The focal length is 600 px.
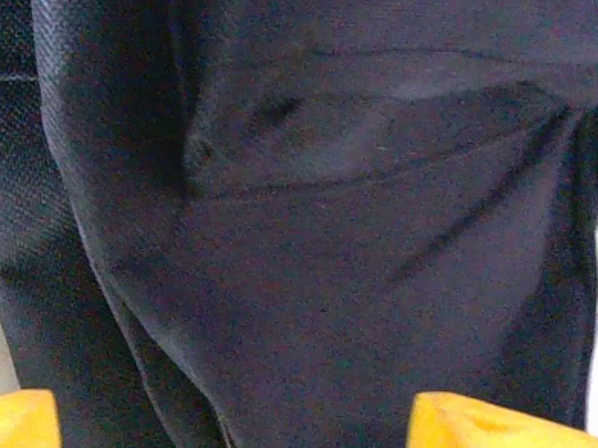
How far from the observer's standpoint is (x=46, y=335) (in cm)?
13.3

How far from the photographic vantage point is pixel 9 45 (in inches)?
4.60

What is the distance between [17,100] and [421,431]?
9.9cm

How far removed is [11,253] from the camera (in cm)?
12.6

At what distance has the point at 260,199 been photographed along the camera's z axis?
0.152 metres

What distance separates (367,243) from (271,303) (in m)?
0.038

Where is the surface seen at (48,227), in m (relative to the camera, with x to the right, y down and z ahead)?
(-0.055, 0.001, 0.127)

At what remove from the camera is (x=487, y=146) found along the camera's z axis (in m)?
0.230

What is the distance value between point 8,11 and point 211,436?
0.108 meters

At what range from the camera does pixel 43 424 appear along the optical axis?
3.34 inches

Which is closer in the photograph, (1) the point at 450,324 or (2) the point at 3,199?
(2) the point at 3,199

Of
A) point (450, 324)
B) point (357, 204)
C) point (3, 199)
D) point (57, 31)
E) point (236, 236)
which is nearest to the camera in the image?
point (57, 31)

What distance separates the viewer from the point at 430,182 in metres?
0.201

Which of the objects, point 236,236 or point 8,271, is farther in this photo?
point 236,236

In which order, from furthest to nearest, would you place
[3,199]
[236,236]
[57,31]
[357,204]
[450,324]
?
[450,324]
[357,204]
[236,236]
[3,199]
[57,31]

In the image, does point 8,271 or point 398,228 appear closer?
point 8,271

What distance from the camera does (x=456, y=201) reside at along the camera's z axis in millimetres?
218

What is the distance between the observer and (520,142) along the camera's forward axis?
0.820ft

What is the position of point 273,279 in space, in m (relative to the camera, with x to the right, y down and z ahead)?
(-0.007, 0.014, 0.158)

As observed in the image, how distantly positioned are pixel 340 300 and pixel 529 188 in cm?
12.4

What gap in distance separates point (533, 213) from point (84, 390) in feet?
0.657

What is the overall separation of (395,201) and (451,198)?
0.037 meters

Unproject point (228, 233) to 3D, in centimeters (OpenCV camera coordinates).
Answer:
(-1.8, 0.2, 14.9)
